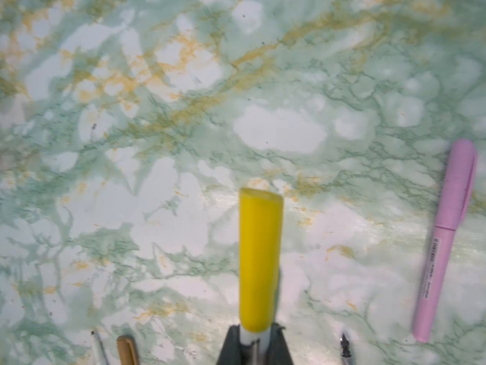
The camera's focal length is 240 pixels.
how wide would u say the yellow pen cap at pixel column 260, row 203 is
1.1 cm
Does the pink pen at pixel column 457, row 186 or the yellow pen cap at pixel column 260, row 203 sit farther from the camera?
A. the pink pen
B. the yellow pen cap
A
